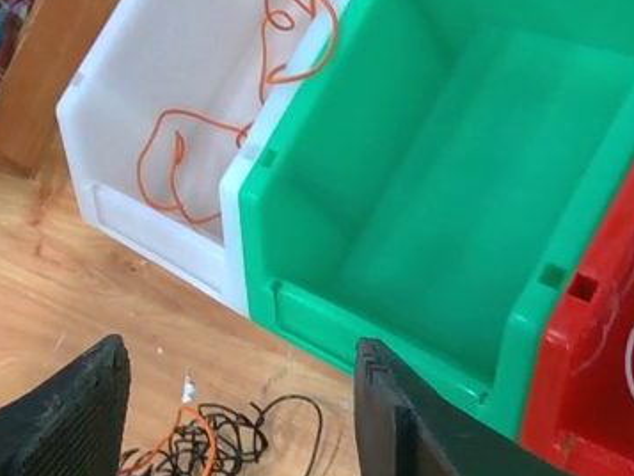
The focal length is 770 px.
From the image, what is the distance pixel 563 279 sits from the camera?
0.726ft

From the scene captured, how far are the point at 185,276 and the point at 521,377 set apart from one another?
16.5cm

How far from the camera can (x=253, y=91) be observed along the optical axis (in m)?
0.403

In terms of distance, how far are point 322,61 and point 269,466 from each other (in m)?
0.171

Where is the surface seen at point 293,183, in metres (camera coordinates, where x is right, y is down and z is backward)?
(-0.009, -0.020, -0.290)

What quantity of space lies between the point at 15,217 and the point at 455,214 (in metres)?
0.275

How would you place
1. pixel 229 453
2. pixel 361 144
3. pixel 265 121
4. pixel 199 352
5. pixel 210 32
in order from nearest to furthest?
pixel 265 121 < pixel 361 144 < pixel 229 453 < pixel 199 352 < pixel 210 32

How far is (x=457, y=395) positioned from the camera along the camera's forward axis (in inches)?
10.20

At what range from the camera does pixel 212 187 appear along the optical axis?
392mm

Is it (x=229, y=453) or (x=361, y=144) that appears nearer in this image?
(x=361, y=144)

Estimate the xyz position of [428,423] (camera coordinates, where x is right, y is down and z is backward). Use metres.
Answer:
(0.014, 0.024, -0.099)

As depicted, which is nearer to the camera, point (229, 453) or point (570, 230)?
point (570, 230)

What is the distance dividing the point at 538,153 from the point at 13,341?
11.69 inches

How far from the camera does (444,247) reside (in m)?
0.325

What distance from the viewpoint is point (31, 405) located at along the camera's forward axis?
103mm

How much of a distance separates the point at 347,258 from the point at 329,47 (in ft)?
0.318

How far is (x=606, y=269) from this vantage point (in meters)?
0.216

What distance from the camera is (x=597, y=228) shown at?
22.3 cm

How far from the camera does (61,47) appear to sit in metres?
0.455

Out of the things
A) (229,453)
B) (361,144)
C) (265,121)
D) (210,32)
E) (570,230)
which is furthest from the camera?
(210,32)

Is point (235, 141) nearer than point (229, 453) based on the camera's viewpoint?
No

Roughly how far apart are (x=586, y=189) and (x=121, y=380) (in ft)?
0.503

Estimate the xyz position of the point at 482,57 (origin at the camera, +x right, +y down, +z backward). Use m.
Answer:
(0.073, -0.080, -0.347)
